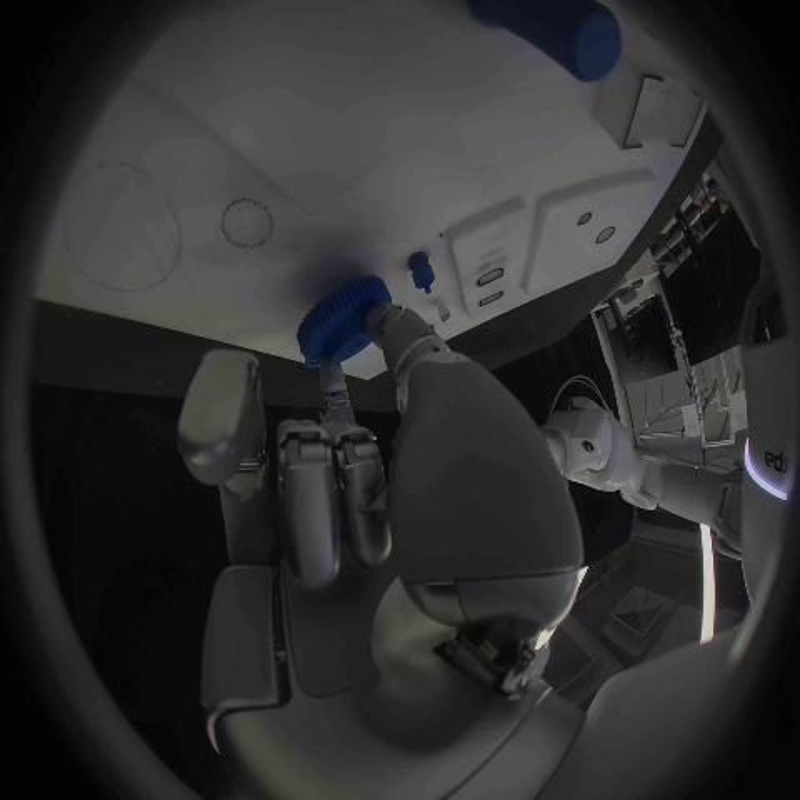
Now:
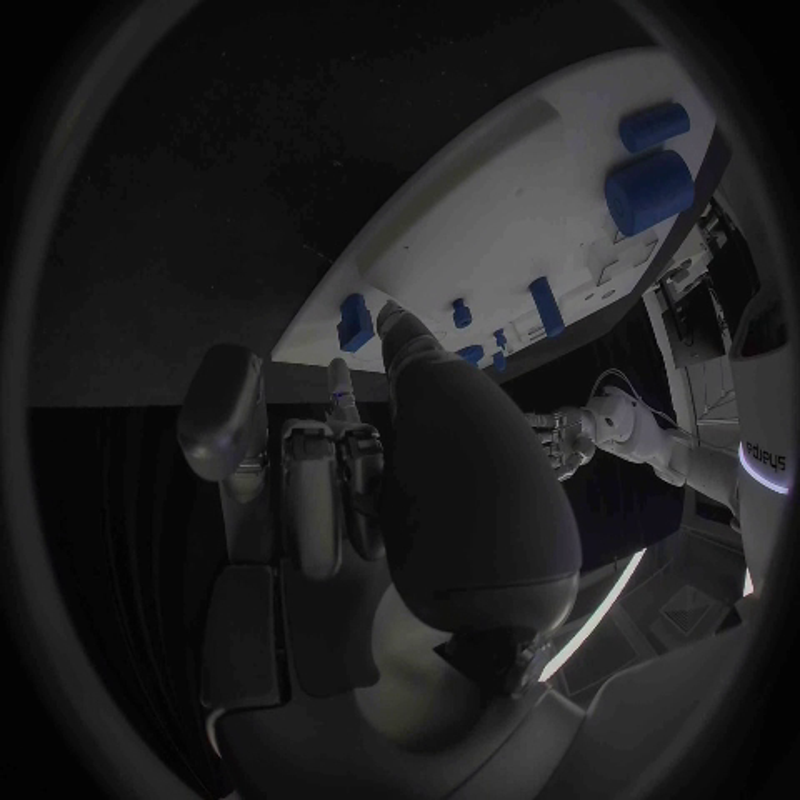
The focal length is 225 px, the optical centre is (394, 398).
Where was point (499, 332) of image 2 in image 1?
[418, 257]
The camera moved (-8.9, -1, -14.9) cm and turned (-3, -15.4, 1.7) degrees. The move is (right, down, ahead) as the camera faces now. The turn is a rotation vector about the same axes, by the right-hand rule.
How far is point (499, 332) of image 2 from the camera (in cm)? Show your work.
Same point in image 1: (418, 257)
Lens distortion: too large to triangulate
Depth ~ 26.5 cm
